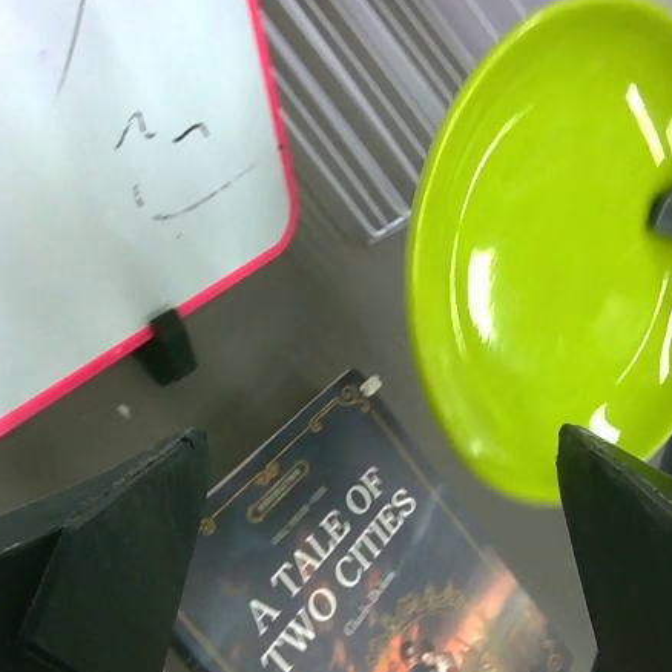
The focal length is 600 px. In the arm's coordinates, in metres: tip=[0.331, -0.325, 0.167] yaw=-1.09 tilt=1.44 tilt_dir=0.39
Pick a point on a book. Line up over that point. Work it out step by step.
Book: at (349, 605)
Going straight down, the gripper lands at: (179, 557)
Gap right in the picture ≈ 0.074 m
Gap up in the picture ≈ -0.014 m
Picture right, in the arm's axes = (cos(yaw), sin(yaw)) = (cos(-1.09), sin(-1.09)) = (0.462, -0.887)
Picture up, in the arm's axes = (-sin(yaw), cos(yaw)) = (0.887, 0.462)
Move = gap right * picture right + gap up * picture up = 0.074 * (0.462, -0.887) + (-0.014) * (0.887, 0.462) = (0.022, -0.072) m
New position = tip + move = (0.331, -0.325) + (0.022, -0.072) = (0.353, -0.397) m
Distance to move = sqrt(0.022^2 + (-0.072)^2) = 0.075 m
Already lined up (within 0.02 m)? 0.075 >= 0.02, so no
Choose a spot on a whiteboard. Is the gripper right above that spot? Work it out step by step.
Whiteboard: at (83, 163)
Going straight down, the gripper lands at: (179, 557)
Gap right in the picture ≈ -0.084 m
Gap up in the picture ≈ 0.111 m
Picture right, in the arm's axes = (cos(yaw), sin(yaw)) = (cos(-1.09), sin(-1.09)) = (0.462, -0.887)
Picture up, in the arm's axes = (-sin(yaw), cos(yaw)) = (0.887, 0.462)
Move = gap right * picture right + gap up * picture up = -0.084 * (0.462, -0.887) + 0.111 * (0.887, 0.462) = (0.060, 0.126) m
New position = tip + move = (0.331, -0.325) + (0.060, 0.126) = (0.391, -0.199) m
Distance to move = sqrt(0.060^2 + 0.126^2) = 0.140 m
Lined up (within 0.02 m)? 0.140 >= 0.02, so no
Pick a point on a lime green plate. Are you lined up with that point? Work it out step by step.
Lime green plate: at (557, 313)
Going straight down, the gripper lands at: (179, 557)
Gap right in the picture ≈ 0.063 m
Gap up in the picture ≈ 0.058 m
Picture right, in the arm's axes = (cos(yaw), sin(yaw)) = (cos(-1.09), sin(-1.09)) = (0.462, -0.887)
Picture up, in the arm's axes = (-sin(yaw), cos(yaw)) = (0.887, 0.462)
Move = gap right * picture right + gap up * picture up = 0.063 * (0.462, -0.887) + 0.058 * (0.887, 0.462) = (0.081, -0.029) m
New position = tip + move = (0.331, -0.325) + (0.081, -0.029) = (0.412, -0.354) m
Distance to move = sqrt(0.081^2 + (-0.029)^2) = 0.086 m
Lined up (within 0.02 m)? 0.086 >= 0.02, so no
